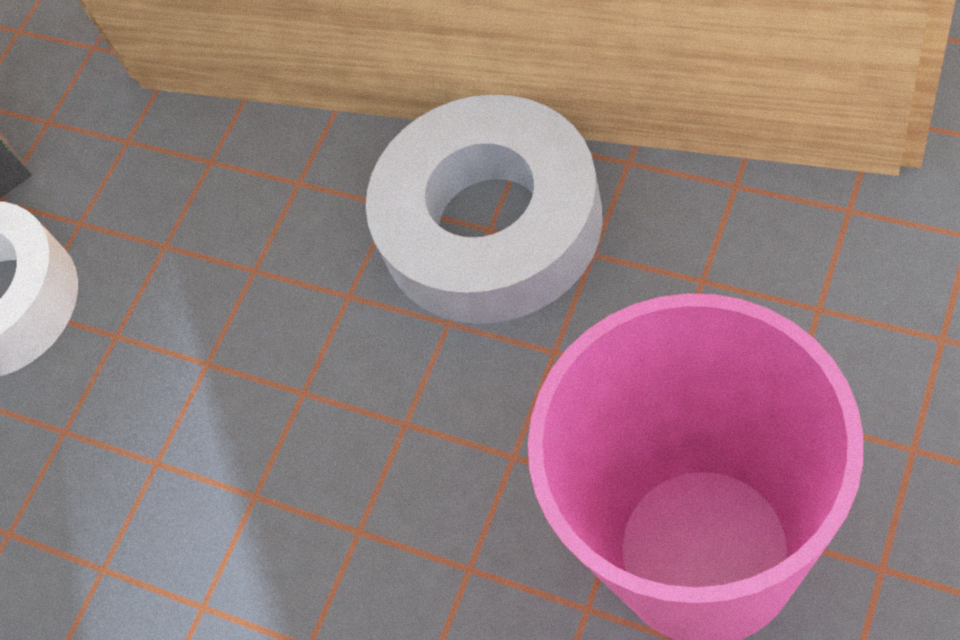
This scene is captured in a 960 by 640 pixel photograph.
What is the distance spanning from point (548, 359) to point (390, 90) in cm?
10.1

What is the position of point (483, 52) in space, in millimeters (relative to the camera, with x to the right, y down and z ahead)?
(1, -76, 363)

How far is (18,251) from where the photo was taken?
15.21 inches

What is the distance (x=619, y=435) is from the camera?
0.302 meters

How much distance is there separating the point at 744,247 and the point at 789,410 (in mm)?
89

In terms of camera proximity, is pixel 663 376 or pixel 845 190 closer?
pixel 663 376

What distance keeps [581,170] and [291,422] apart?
10.9cm

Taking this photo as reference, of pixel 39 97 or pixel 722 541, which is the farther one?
pixel 39 97

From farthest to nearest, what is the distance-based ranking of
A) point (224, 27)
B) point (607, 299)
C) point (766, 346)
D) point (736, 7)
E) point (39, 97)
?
point (39, 97) > point (224, 27) > point (607, 299) > point (736, 7) > point (766, 346)

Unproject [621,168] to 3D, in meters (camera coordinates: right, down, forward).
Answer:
(0.042, -0.045, 0.382)

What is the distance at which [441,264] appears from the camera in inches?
14.01

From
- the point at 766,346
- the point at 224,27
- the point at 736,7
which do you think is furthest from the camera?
the point at 224,27

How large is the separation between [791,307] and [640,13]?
90 mm

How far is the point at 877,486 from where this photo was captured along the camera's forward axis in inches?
12.74

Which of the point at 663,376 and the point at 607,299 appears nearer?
the point at 663,376

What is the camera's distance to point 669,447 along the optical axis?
318mm

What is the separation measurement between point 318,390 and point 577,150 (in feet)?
0.333

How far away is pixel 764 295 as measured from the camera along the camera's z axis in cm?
35.4

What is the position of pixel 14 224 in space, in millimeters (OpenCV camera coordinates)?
(-143, -29, 391)

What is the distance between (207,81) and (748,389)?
0.219 meters

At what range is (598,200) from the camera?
0.366 meters

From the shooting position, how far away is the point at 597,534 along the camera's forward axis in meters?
0.297

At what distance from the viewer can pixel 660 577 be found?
319 millimetres
